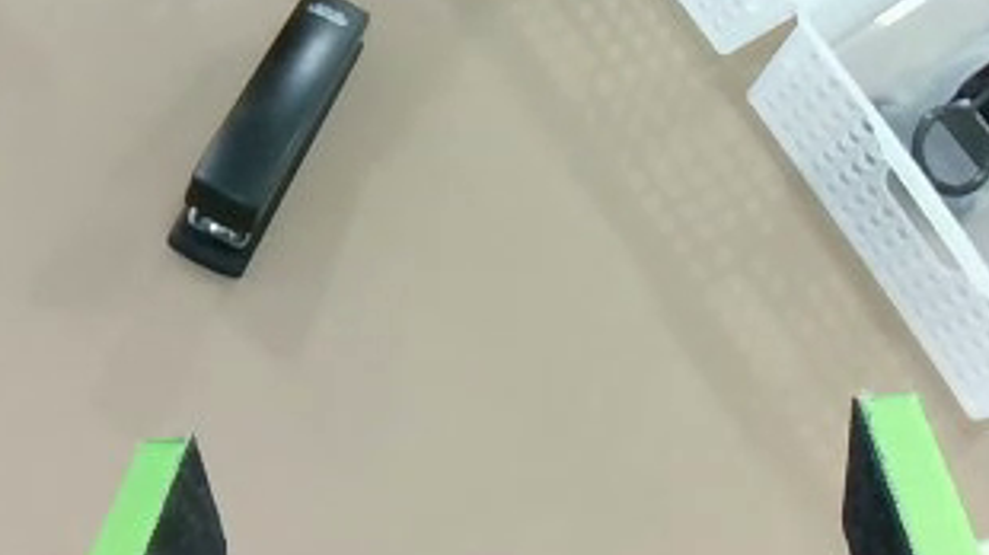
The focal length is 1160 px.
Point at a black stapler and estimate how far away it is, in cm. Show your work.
Position in the image: (247, 167)
Edges: (230, 110), (304, 148)
Size in pixels = sqrt((304 - 230)**2 + (148 - 110)**2) = 83 px
True size ~ 3.1 cm
Distance from the camera = focal length * true size / size in pixels = 1160 * 3.1 / 83 = 43.3 cm
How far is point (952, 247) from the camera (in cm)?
44.4
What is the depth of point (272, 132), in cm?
42.1
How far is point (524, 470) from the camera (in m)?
0.439
